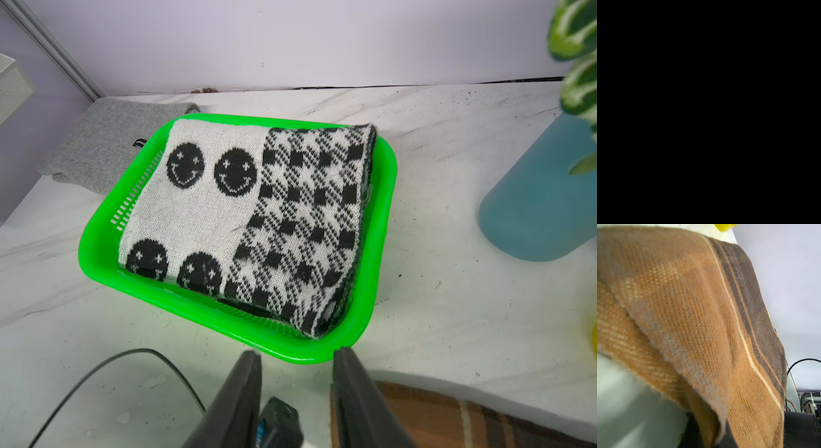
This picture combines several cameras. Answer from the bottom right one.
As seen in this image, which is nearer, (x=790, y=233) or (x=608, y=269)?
(x=608, y=269)

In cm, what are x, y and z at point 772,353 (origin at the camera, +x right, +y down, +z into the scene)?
(9.7, 2.4, 19.0)

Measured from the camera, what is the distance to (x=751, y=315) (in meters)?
0.18

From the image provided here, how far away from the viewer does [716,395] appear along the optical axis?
8.2 cm

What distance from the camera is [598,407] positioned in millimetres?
62

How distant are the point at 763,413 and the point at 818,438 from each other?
12.1cm

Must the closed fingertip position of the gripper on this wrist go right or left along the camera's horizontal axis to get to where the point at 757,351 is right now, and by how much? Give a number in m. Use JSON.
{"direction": "right", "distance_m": 0.061}

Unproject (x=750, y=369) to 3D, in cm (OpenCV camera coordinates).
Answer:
(4.6, 3.4, 13.8)

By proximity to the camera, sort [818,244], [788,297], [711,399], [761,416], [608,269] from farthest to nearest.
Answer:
[788,297], [818,244], [761,416], [711,399], [608,269]

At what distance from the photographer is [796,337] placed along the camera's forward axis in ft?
1.47

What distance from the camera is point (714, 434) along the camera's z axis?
2.53 inches

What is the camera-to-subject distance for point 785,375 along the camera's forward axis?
0.606 ft

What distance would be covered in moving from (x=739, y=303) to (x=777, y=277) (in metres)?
0.30

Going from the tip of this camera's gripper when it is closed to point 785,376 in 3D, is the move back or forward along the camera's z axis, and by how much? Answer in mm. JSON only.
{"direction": "forward", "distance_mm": 88}

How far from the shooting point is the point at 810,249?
310mm

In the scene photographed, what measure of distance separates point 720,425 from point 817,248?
434 millimetres

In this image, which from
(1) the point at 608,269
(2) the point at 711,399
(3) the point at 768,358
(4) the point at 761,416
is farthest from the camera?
(3) the point at 768,358

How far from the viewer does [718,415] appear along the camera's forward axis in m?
0.07

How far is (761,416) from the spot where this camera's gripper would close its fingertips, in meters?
0.06

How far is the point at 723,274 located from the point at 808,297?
1.219ft

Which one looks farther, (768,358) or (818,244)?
(818,244)

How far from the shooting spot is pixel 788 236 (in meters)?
0.31

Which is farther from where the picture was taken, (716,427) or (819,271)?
(819,271)

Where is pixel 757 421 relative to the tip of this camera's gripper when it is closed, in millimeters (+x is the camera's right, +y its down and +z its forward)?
(43, 24, 19)

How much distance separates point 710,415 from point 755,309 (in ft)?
0.54

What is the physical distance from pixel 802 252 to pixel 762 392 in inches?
14.54

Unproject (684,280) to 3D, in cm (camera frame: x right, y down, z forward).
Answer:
(-1.4, -2.9, 6.9)
